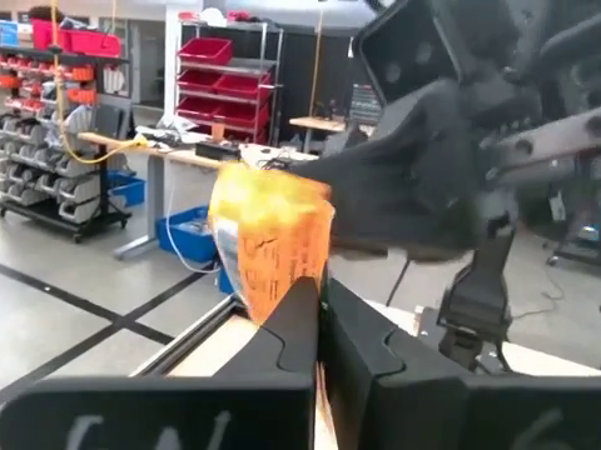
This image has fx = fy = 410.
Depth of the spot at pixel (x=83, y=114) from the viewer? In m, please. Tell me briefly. Somewhere near 2.49 metres.
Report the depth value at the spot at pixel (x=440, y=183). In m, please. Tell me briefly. Looks like 0.14 metres.
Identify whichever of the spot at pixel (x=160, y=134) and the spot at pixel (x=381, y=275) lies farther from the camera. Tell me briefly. It's the spot at pixel (x=381, y=275).
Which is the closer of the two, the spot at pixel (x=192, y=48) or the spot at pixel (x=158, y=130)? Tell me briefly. The spot at pixel (x=158, y=130), by the look of it.
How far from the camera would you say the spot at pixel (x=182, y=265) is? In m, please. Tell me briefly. I'd estimate 2.68 metres.
